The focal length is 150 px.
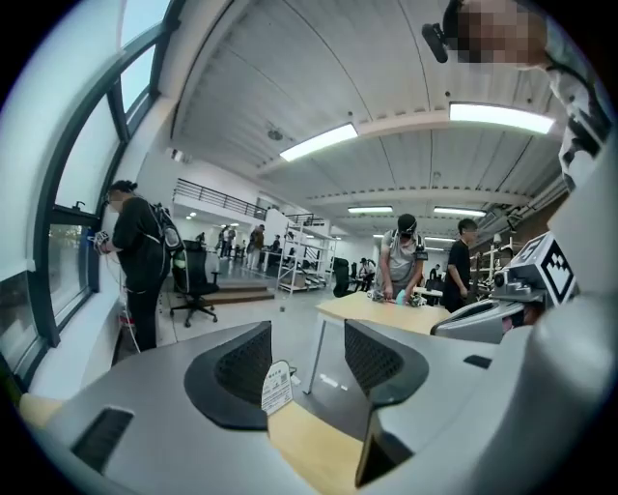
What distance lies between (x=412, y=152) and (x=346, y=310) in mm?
2469

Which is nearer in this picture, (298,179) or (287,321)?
(287,321)

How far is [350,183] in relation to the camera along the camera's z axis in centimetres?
307.7

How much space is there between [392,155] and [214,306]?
3.72m

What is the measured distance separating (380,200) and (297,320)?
11.445ft

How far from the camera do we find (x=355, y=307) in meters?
1.00

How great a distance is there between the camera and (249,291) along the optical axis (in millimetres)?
2905

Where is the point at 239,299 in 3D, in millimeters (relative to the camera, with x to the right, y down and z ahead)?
(-1241, 863, 2472)

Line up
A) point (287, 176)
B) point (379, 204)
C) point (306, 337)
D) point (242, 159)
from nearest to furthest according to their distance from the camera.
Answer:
point (306, 337) → point (242, 159) → point (287, 176) → point (379, 204)

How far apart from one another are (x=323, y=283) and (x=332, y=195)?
2.81 m

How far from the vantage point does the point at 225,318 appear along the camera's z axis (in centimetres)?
177.7

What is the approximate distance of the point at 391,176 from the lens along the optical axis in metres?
2.46

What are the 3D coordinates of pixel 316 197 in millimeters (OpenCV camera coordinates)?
(247, -1627, 4226)

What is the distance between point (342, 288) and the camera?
9.314 feet

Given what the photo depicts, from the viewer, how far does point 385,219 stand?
4.84 meters

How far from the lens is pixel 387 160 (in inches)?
80.66

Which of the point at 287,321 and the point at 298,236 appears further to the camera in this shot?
the point at 298,236

